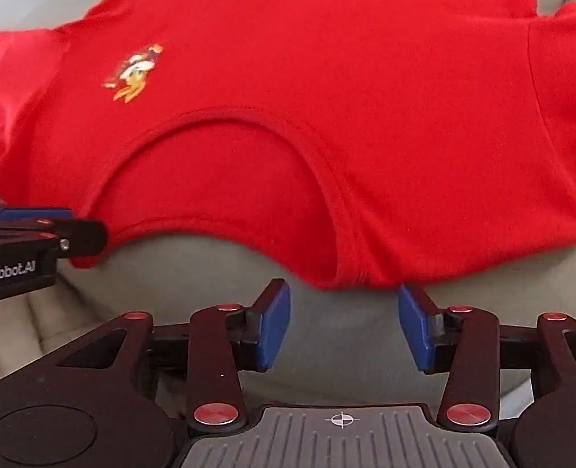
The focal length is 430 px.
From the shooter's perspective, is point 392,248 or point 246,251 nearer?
point 392,248

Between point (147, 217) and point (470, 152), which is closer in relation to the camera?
point (470, 152)

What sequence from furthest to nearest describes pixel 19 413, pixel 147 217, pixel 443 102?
pixel 147 217 → pixel 443 102 → pixel 19 413

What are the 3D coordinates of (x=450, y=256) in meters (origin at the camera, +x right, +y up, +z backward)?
(0.069, -0.011, -0.175)

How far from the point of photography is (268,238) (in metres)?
0.200

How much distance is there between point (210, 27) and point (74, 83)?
4.39 inches

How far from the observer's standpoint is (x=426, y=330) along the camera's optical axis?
93 mm

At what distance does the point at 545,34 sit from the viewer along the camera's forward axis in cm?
19.1

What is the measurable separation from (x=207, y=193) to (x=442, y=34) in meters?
0.161

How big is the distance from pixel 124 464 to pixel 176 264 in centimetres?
17.1

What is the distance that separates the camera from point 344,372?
0.594ft

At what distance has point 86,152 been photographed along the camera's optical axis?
243 mm

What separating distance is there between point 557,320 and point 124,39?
0.337 metres

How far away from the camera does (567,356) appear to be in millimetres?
65

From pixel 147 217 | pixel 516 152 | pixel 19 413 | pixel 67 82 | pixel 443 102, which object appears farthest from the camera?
pixel 67 82

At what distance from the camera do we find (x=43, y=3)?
408 millimetres

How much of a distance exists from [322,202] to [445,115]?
75 millimetres

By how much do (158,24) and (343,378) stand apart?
285 millimetres

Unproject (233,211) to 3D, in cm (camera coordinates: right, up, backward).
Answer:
(-2.7, 1.1, -20.7)

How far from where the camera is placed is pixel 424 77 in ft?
0.682

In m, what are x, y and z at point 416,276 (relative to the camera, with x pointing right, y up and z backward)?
(0.055, -0.019, -0.177)

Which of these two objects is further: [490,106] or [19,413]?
[490,106]

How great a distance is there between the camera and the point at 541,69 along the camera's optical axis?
0.185 m
